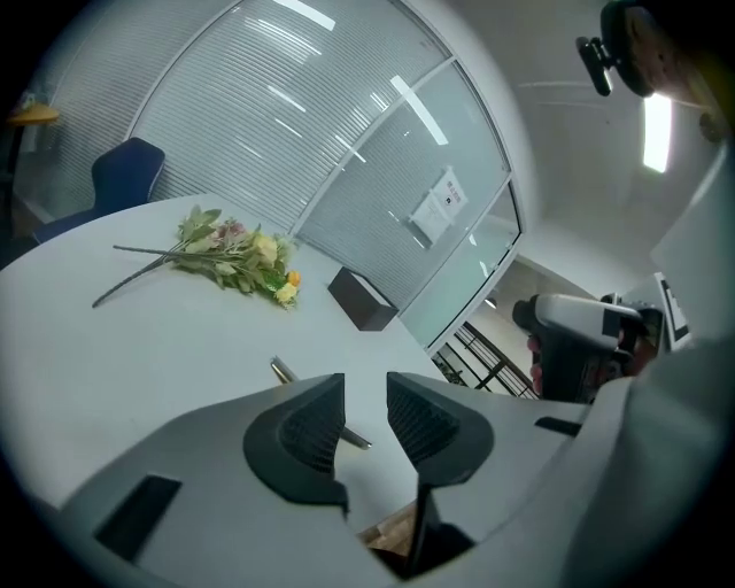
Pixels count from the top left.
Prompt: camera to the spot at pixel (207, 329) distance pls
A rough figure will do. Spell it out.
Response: One hundred seventy-nine millimetres.

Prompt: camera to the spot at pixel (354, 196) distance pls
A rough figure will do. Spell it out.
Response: Eight hundred eighty-six millimetres.

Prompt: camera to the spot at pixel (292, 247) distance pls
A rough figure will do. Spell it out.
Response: Three hundred fifty-nine millimetres.

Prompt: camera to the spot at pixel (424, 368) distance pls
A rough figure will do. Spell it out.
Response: Five hundred forty-five millimetres.

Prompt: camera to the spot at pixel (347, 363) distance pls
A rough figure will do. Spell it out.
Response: Three hundred twenty-four millimetres.

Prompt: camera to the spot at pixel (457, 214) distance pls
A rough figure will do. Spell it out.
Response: One thousand one hundred ninety-five millimetres.

